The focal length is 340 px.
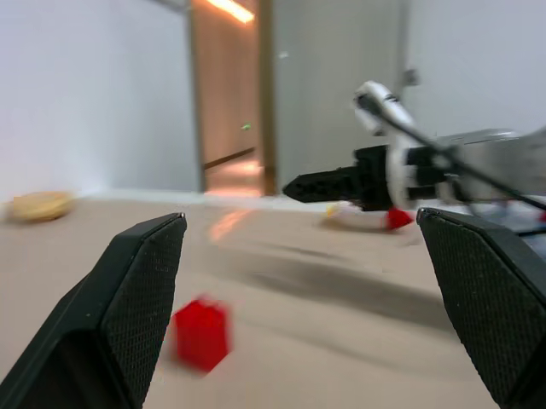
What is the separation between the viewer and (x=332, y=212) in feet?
1.78

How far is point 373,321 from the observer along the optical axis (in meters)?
0.28

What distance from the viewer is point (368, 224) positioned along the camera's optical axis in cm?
50.0

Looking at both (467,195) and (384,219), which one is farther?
(384,219)

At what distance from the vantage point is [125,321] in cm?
6.3

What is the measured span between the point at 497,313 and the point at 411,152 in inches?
8.45

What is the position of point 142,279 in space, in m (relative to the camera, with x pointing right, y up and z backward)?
(-0.027, -0.016, -0.069)

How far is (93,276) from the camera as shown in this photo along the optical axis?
65 millimetres

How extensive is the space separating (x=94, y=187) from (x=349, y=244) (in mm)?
654

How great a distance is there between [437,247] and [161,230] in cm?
7.2

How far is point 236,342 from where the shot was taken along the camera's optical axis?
0.866 feet

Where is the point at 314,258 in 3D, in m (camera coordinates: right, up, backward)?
(0.050, -0.065, -0.409)

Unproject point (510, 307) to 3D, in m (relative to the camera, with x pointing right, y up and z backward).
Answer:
(0.045, -0.020, -0.064)

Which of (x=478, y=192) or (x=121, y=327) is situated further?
(x=478, y=192)

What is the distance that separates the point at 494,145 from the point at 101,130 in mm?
828

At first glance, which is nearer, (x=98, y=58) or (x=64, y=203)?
(x=64, y=203)

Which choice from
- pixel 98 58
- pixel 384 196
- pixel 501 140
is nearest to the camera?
pixel 501 140

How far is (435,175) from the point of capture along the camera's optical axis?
0.834ft

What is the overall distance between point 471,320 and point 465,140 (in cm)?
20.8

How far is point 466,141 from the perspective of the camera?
246 mm

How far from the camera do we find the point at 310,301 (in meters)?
0.32

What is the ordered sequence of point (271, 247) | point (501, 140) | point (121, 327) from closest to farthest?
1. point (121, 327)
2. point (501, 140)
3. point (271, 247)

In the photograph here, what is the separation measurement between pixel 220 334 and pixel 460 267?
0.20 metres
